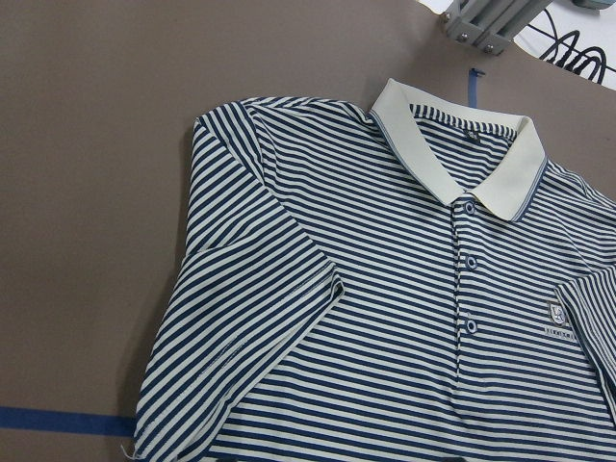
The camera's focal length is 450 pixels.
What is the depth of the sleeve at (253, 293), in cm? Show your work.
True span ≈ 10.2 cm
Edge pixels: (178, 278), (329, 309)
Span in the image = √((329 - 178)² + (309 - 278)²) = 154 px
Depth = focal length · true span / span in the image = 450 · 10.2 / 154 = 29.8 cm
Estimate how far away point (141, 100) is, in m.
0.312
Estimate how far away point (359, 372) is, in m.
0.301
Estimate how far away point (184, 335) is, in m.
0.263
